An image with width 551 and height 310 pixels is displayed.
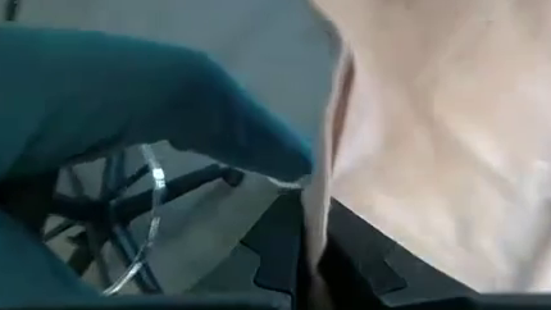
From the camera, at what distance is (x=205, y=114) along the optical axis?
0.61m

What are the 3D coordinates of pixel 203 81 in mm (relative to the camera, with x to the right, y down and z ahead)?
(-102, -104, 583)

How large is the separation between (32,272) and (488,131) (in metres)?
0.47

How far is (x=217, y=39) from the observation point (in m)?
1.29

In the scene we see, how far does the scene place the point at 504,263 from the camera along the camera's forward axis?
0.683 feet

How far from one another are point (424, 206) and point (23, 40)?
532 millimetres

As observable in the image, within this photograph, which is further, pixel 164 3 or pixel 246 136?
pixel 164 3

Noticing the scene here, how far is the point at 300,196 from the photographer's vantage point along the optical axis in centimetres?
10.1

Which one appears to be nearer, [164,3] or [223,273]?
[223,273]

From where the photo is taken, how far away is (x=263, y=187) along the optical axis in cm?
106.3

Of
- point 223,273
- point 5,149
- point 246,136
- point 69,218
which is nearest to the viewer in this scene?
point 223,273

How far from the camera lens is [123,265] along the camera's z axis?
39.13 inches

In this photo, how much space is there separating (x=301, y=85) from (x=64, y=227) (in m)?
0.72

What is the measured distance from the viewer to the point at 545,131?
0.724 feet

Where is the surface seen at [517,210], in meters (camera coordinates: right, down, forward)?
(0.124, 0.028, 0.214)

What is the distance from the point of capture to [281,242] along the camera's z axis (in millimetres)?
75

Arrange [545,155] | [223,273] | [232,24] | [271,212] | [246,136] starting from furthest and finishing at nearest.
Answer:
[232,24]
[246,136]
[545,155]
[271,212]
[223,273]

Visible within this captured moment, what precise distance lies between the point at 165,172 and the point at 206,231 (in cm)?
21.1

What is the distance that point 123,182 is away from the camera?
43.09 inches

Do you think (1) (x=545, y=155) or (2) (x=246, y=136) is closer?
(1) (x=545, y=155)

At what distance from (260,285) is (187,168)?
3.597 ft

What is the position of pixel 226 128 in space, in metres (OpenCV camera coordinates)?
(-0.078, -0.042, 0.654)

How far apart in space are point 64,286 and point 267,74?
0.85 metres
